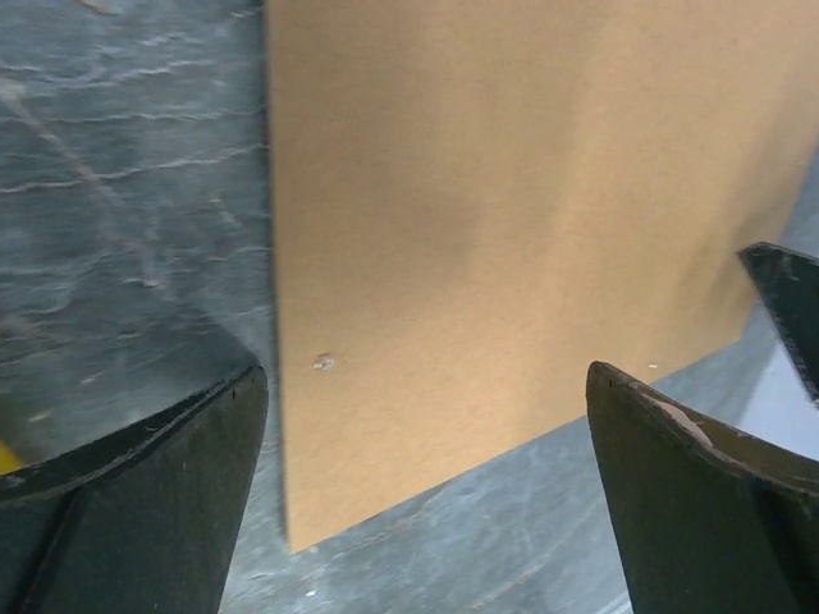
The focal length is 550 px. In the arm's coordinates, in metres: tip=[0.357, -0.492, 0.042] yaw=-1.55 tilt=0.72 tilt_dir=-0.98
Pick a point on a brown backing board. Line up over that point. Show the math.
Brown backing board: at (540, 152)
Going straight down, the gripper lands at: (370, 334)
Offset right in the image: about 0.066 m
Offset up in the image: about 0.046 m
Image right, in the arm's axes = (cos(yaw), sin(yaw)) = (cos(-1.55), sin(-1.55)) = (0.021, -1.000)
Image up, in the arm's axes = (-sin(yaw), cos(yaw)) = (1.000, 0.021)
Move = offset right * image right + offset up * image up = 0.066 * (0.021, -1.000) + 0.046 * (1.000, 0.021) = (0.047, -0.065) m
Target = tip + move = (0.357, -0.492) + (0.047, -0.065) = (0.404, -0.557) m
Length of the move = sqrt(0.047^2 + (-0.065)^2) = 0.080 m
Lined up before moving (within 0.02 m)? 0.080 >= 0.02, so no
